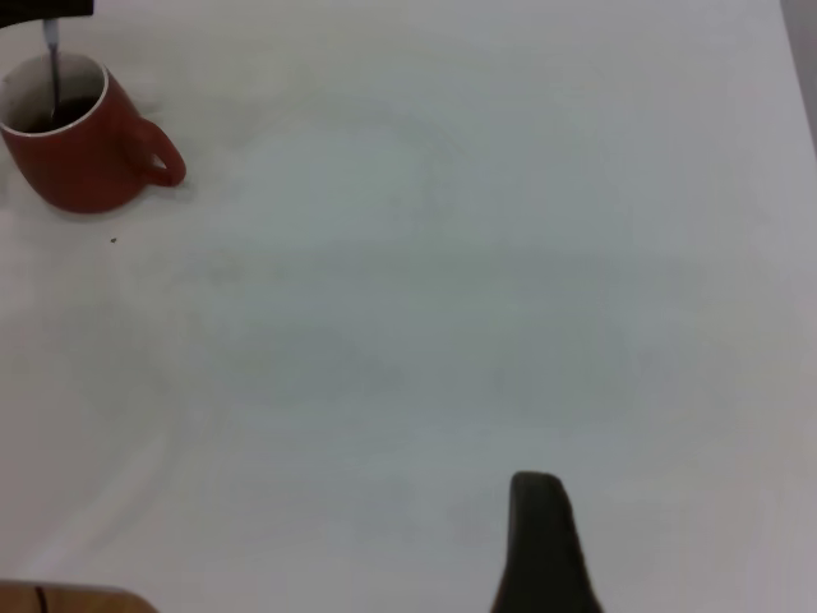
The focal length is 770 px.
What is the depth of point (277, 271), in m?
0.560
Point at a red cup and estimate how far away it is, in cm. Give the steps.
Pixel: (83, 173)
Edge pixels: (31, 184), (128, 98)
Apparent size = √((128 - 31)² + (184 - 98)²) = 130 px
True size ≈ 9.7 cm
Distance from the camera = focal length × true size / apparent size = 770 × 9.7 / 130 = 57.5 cm
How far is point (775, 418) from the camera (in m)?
0.497
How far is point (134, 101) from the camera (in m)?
0.642
